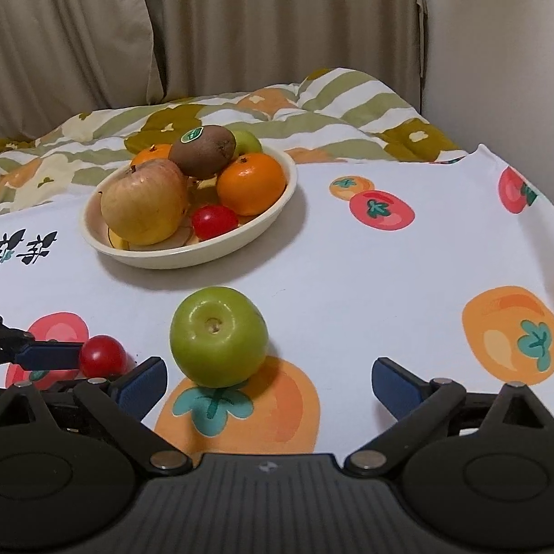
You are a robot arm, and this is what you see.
<question>To make the kiwi as far from the camera as the green apple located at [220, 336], which way would the kiwi need to move, away from the camera or toward the camera?</question>
<answer>Toward the camera.</answer>
<question>If both were the same real size, which would look bigger in the photo: the kiwi or the green apple?</question>
<answer>The green apple.</answer>
<question>Which side edge, left or right, would the white bowl located at [187, 256] leave the frame through if it took the longest horizontal path out?</question>
<answer>Right.</answer>
